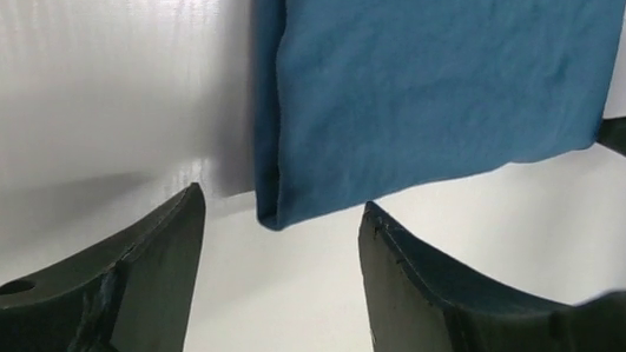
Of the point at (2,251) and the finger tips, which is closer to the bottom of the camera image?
The point at (2,251)
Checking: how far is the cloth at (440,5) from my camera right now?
About 19.8 centimetres
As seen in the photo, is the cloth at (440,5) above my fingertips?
Yes
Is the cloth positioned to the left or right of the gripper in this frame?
Right
